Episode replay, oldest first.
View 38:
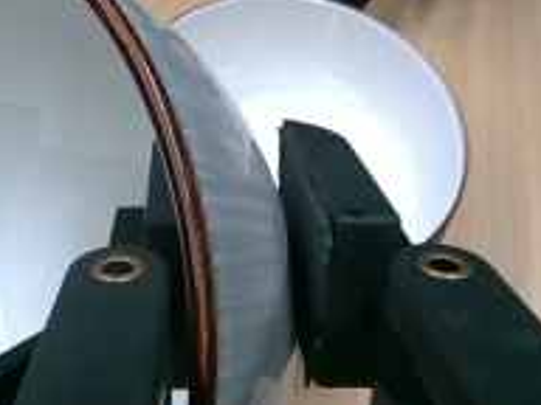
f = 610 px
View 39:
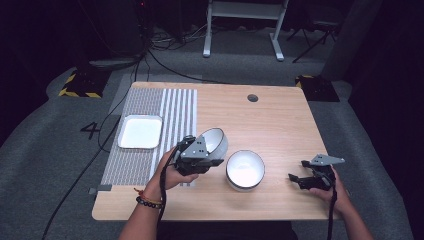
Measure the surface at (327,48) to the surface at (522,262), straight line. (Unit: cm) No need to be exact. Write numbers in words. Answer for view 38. twelve centimetres
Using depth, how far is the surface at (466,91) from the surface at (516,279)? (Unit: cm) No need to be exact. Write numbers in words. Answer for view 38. twelve centimetres
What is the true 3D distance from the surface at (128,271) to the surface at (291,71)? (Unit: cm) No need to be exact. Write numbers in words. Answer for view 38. eighteen centimetres
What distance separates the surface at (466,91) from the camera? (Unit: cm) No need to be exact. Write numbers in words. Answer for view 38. thirty-four centimetres
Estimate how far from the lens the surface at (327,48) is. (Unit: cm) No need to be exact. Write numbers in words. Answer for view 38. twenty-four centimetres
